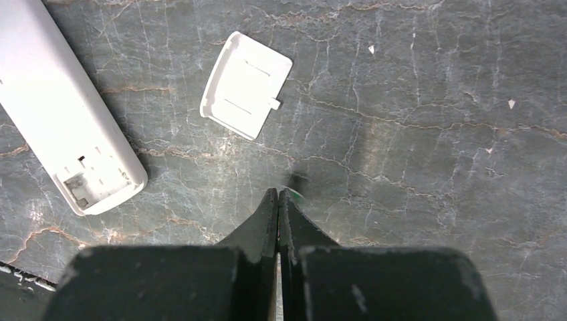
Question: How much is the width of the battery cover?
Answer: 4.0 cm

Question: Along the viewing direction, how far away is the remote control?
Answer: 16.7 cm

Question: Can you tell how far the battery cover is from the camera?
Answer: 15.6 cm

